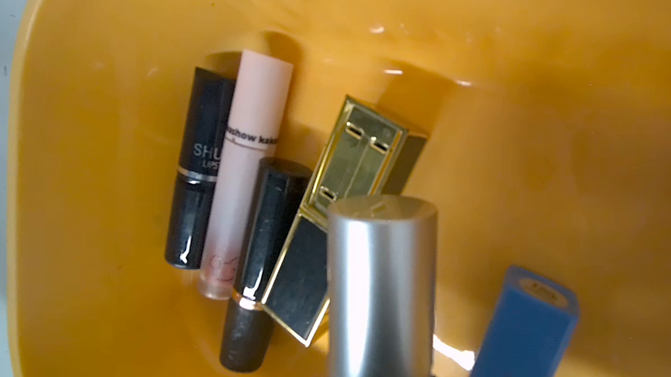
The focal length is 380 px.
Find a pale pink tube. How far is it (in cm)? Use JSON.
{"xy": [261, 89], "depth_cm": 13.3}
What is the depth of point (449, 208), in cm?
12.5
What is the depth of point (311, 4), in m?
0.10
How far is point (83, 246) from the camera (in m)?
0.14
